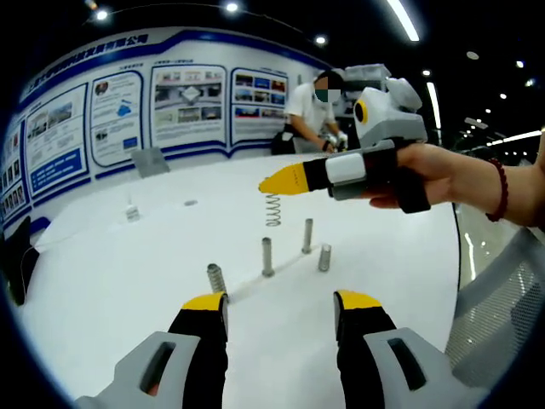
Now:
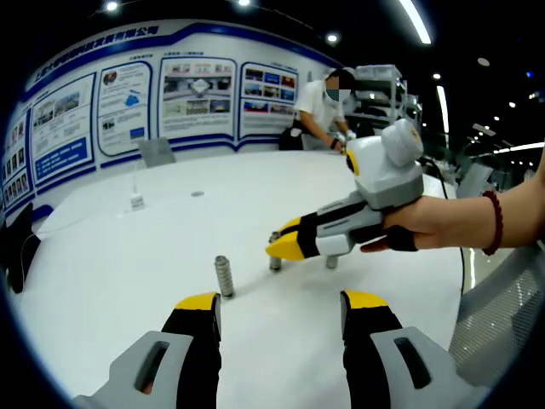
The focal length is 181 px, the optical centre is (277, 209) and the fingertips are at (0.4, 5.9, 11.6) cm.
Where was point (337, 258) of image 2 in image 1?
[329, 259]
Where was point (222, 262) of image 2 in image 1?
[214, 269]
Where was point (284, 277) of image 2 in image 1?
[277, 281]
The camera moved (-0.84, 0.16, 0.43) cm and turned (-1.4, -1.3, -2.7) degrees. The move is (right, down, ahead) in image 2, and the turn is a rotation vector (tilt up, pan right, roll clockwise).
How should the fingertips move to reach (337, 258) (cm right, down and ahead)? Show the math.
Match in image 1: (329, 259)
Lens distortion: small
With the camera's turn undone = (329, 259) rotated by (1.4, 1.3, 2.7) degrees = (331, 257)
Shift in x = 331 - 337 = -6 px, too small to triangulate
Depth ≈ 24.5 cm
Right of the camera ≈ 8.8 cm
Down from the camera ≈ 7.1 cm
Offset = (right, down, depth) - fingertips = (8.8, 7.1, 24.5) - (0.4, 5.9, 11.6) = (8.4, 1.2, 12.9) cm
Would the fingertips close on that exact spot? no
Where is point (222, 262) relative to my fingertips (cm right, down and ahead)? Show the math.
Match in image 1: (214, 269)
Lens distortion: small
With the camera's turn undone = (214, 269) rotated by (1.4, 1.3, 2.7) degrees = (216, 261)
Shift in x = 216 - 222 = -6 px, too small to triangulate
Depth ≈ 16.5 cm
Right of the camera ≈ -5.3 cm
Down from the camera ≈ 5.1 cm
Offset = (right, down, depth) - fingertips = (-5.3, 5.1, 16.5) - (0.4, 5.9, 11.6) = (-5.7, -0.8, 4.9) cm
Would the fingertips close on that exact spot? no
